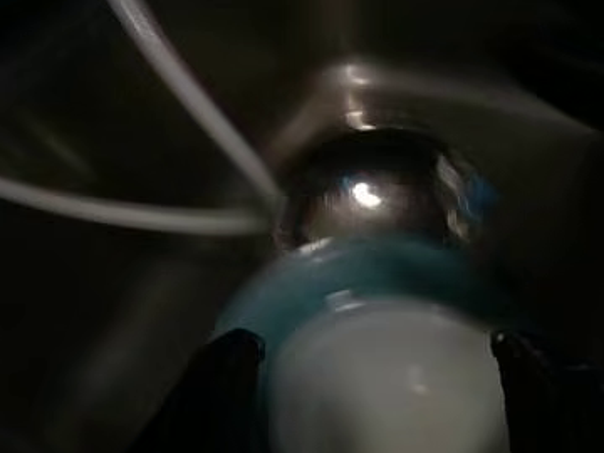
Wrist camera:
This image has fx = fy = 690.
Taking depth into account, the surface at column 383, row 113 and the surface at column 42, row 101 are 27.8 centimeters apart.
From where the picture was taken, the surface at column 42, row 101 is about 39.5 centimeters away.
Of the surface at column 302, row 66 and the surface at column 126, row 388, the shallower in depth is the surface at column 126, row 388.
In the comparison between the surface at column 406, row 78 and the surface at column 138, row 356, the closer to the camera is the surface at column 138, row 356.
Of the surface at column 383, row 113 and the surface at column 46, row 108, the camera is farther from the surface at column 383, row 113.
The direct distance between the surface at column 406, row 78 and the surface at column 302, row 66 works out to 8.8 centimeters.
